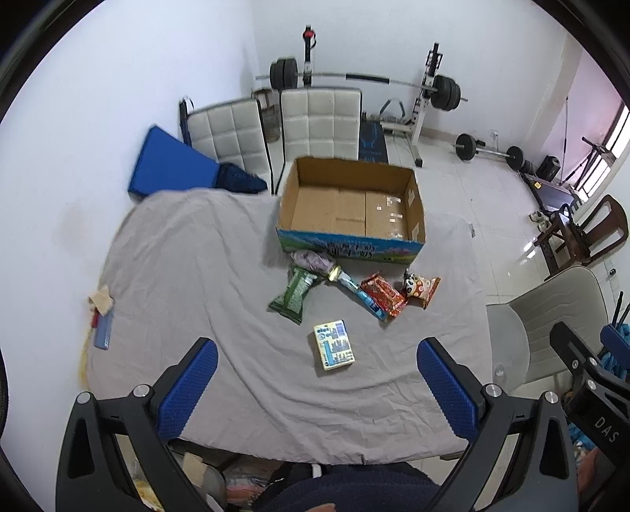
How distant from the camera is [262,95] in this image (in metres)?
1.540

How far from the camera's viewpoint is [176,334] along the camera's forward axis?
471 mm

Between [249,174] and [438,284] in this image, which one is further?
[249,174]

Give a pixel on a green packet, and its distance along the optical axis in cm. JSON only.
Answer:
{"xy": [293, 294], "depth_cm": 49.0}

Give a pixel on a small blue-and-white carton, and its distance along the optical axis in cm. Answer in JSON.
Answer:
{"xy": [334, 345], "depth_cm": 43.9}

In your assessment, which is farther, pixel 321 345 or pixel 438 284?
pixel 438 284

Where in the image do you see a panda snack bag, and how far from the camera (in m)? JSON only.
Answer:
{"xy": [421, 288], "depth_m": 0.490}

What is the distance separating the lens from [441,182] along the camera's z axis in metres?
1.680

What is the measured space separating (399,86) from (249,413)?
2.302 metres

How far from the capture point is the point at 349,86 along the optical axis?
1.607 m

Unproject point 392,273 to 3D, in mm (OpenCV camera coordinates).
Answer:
(175, 13, 551)

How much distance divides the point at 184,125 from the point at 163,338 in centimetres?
91.9

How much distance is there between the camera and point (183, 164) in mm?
803

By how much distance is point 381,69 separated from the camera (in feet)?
4.760

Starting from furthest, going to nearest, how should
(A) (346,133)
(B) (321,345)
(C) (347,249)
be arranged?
1. (A) (346,133)
2. (C) (347,249)
3. (B) (321,345)

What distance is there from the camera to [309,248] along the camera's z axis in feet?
1.780

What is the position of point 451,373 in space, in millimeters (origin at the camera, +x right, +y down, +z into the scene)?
(55, 43, 81)

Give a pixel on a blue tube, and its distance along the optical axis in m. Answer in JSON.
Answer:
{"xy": [360, 295], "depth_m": 0.511}

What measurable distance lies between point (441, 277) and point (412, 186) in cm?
24.5

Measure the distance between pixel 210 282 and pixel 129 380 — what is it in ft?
1.104

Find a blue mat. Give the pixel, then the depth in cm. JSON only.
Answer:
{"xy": [169, 166], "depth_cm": 74.2}

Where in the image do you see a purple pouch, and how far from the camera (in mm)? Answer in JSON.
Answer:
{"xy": [313, 260], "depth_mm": 526}

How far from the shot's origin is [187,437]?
363 mm
